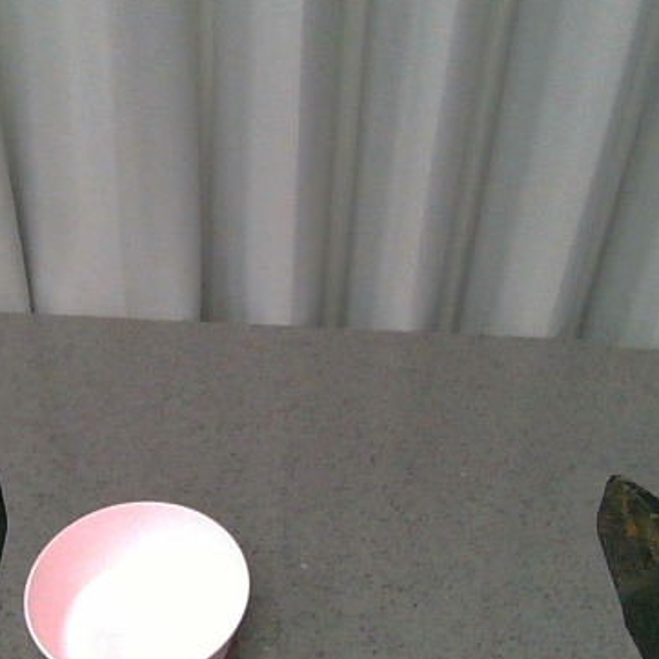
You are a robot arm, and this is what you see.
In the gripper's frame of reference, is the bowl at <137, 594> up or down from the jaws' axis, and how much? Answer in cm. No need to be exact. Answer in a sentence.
Move the gripper 29 cm down.
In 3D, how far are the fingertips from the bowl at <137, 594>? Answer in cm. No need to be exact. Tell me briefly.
38 cm away.
